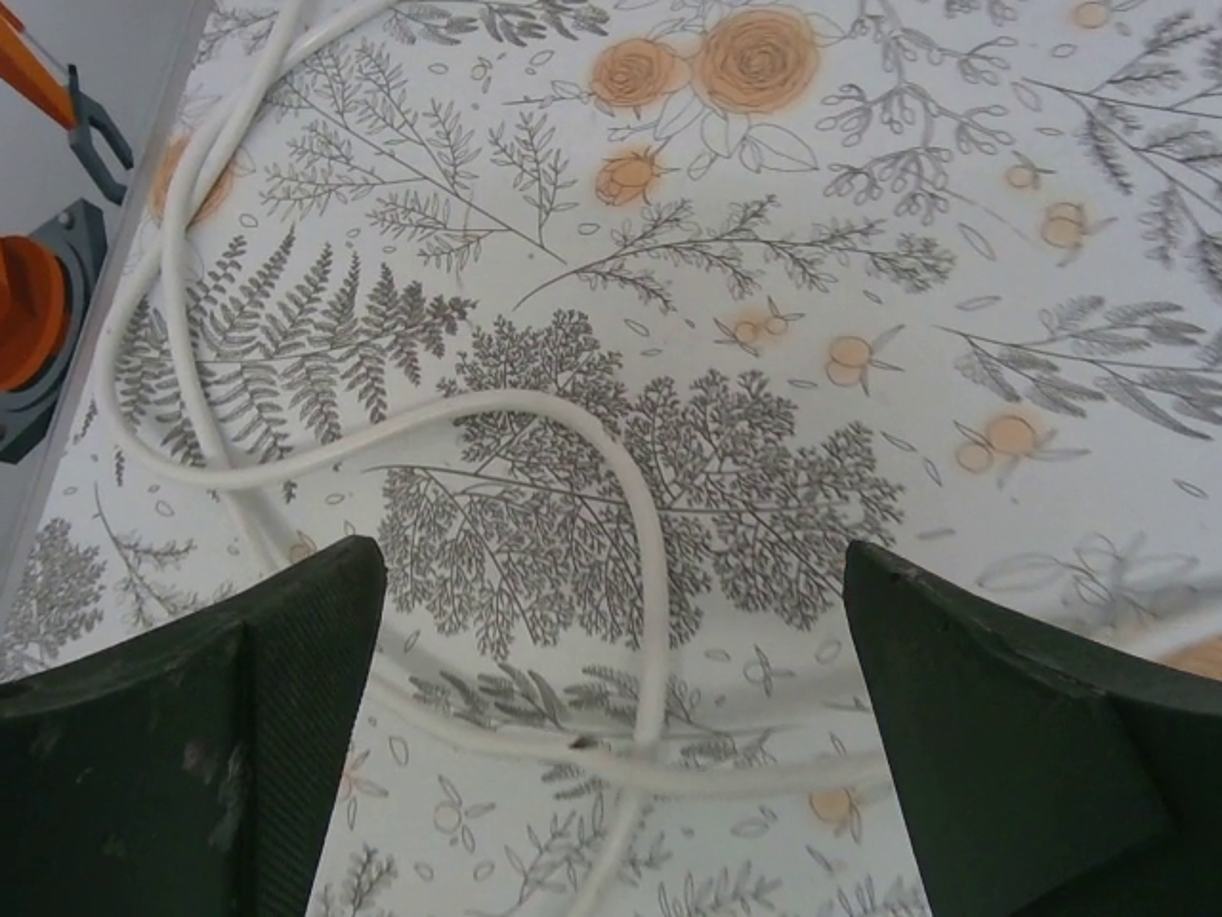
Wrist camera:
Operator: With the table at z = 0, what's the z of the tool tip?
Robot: About 3 inches
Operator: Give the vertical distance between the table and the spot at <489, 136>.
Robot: About 0 inches
